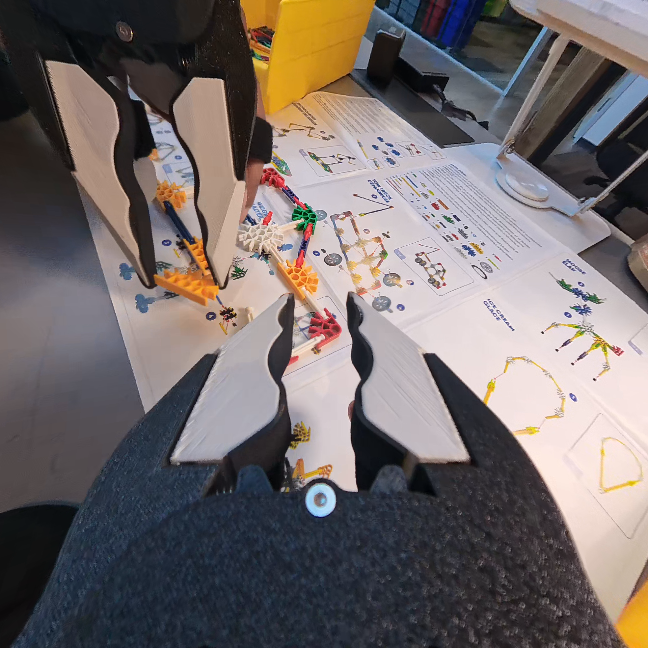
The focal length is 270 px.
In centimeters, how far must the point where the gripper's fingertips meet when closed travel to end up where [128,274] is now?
14.6

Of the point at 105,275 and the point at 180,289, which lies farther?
the point at 105,275

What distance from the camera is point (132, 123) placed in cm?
13.3

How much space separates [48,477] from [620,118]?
3.822 metres

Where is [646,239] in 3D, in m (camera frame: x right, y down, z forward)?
(0.406, -0.106, 0.342)

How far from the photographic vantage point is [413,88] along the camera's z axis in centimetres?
51.2

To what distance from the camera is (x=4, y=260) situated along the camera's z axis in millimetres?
179

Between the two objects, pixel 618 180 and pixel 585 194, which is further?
pixel 585 194

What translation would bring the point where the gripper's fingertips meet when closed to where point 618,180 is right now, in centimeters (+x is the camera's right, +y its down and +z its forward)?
(34.0, -15.1, 16.1)

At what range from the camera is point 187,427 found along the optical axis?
0.069 m

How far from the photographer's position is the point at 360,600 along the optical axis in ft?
0.132

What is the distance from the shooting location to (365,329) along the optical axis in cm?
10.6

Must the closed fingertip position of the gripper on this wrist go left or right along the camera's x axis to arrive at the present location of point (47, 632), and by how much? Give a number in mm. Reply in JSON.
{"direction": "left", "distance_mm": 41}

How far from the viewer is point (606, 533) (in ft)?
0.538

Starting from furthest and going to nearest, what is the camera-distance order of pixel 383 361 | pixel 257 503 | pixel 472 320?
pixel 472 320, pixel 383 361, pixel 257 503

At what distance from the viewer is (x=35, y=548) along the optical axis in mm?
104

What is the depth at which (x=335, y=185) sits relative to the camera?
298 mm

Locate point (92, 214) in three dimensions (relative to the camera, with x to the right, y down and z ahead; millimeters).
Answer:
(-180, -86, 212)

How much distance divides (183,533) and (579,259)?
0.427m

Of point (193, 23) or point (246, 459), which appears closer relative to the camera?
point (246, 459)

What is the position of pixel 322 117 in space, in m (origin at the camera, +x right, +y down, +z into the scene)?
(-0.002, -0.283, 0.372)

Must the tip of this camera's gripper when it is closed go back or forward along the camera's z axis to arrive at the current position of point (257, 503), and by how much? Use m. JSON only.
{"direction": "back", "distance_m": 0.102}

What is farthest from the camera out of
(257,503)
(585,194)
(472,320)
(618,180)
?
(585,194)

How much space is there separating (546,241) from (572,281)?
6.1cm

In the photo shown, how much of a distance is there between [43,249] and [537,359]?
0.382 metres

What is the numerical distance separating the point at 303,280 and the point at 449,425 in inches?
6.57

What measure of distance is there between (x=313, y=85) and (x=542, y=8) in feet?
0.887
